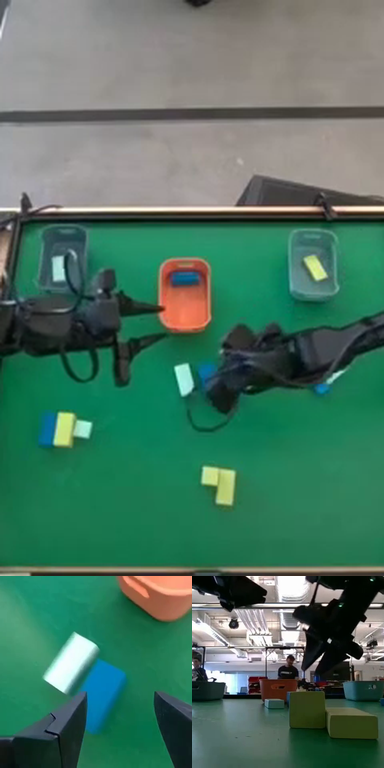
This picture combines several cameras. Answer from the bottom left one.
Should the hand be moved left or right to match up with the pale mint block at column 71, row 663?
To center on the pale mint block at column 71, row 663, the arm must translate left.
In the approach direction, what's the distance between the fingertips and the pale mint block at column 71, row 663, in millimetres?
The fingertips would draw level with the pale mint block at column 71, row 663 after a forward move of 76 millimetres.
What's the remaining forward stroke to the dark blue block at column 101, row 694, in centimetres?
The approach-axis offset between the TCP and the dark blue block at column 101, row 694 is 4.1 centimetres.
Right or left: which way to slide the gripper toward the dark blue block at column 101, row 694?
The dark blue block at column 101, row 694 lies to the gripper's left.
